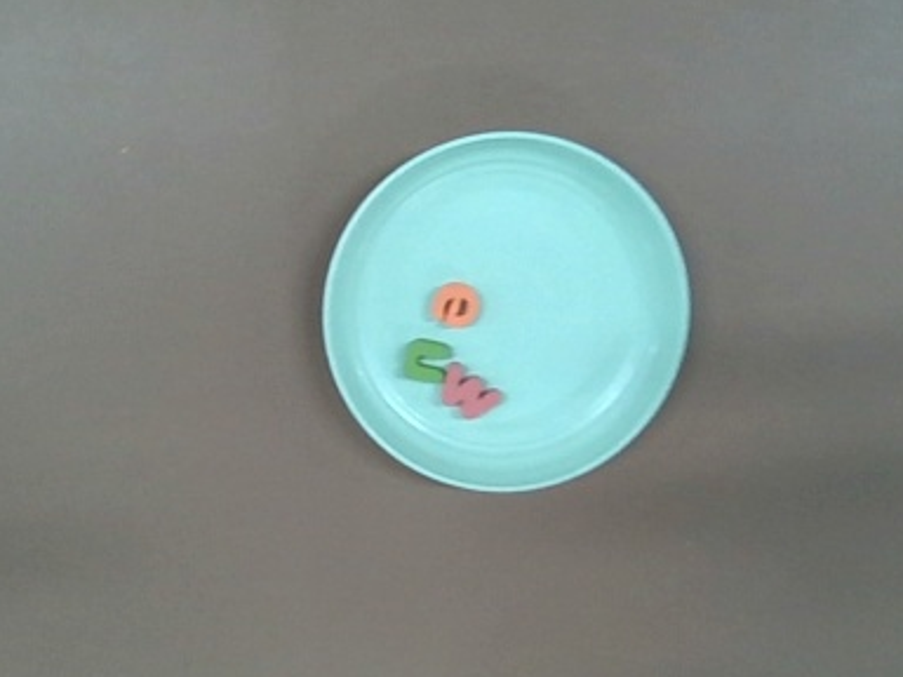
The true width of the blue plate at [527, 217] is 19.8 centimetres.
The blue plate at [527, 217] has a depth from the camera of 50.2 centimetres.
